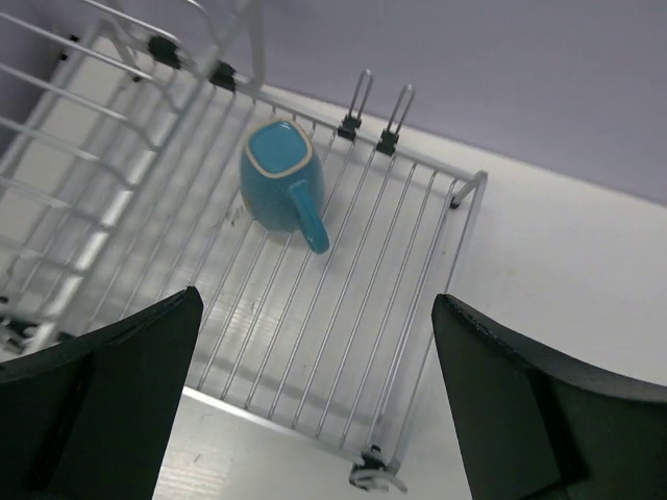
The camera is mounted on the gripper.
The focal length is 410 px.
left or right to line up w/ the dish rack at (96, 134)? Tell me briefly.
Left for the dish rack.
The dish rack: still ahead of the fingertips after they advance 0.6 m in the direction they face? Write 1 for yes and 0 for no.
0
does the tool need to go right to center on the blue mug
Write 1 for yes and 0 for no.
0
